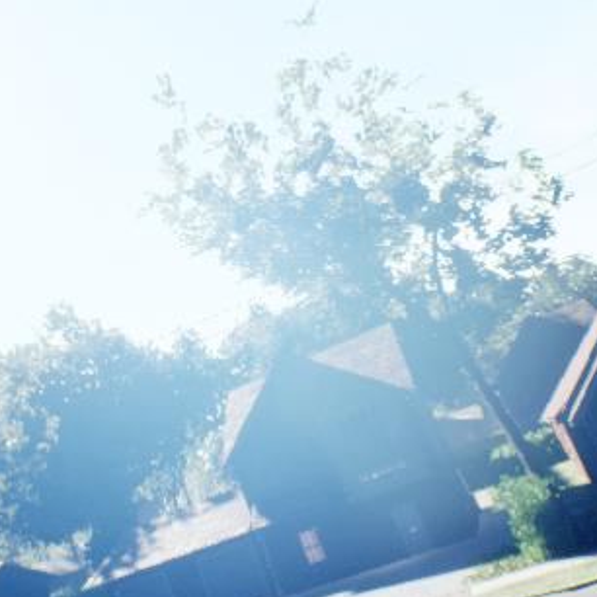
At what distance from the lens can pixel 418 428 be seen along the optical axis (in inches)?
1329

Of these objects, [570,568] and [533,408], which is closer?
[570,568]

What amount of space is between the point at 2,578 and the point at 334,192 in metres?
38.9

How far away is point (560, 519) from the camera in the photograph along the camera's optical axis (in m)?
23.8

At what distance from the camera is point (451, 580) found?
2493cm

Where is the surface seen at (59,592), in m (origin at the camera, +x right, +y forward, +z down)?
(-27.51, 70.22, 33.20)

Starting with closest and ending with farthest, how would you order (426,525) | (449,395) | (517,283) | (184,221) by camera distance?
(517,283) < (184,221) < (426,525) < (449,395)

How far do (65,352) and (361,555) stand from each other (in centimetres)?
4025

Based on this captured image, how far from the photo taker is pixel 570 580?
1958cm

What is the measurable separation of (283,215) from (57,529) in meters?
43.8

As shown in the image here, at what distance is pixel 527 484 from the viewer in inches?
940

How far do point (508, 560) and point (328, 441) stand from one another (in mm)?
10545

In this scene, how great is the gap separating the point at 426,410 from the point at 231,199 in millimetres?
21013

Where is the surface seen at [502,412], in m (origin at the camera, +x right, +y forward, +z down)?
(6.86, 24.81, 3.94)

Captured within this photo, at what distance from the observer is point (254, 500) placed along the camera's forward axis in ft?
115

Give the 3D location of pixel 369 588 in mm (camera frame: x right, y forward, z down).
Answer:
(2518, 28600, 11956)

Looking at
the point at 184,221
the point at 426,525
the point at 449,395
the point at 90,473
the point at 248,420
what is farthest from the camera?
the point at 449,395

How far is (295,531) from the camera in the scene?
3441 centimetres

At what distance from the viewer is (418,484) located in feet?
110

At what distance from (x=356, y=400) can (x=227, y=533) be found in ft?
32.3

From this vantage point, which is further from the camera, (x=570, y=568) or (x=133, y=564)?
(x=133, y=564)

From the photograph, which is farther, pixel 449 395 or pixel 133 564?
pixel 449 395

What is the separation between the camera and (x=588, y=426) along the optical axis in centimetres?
3102
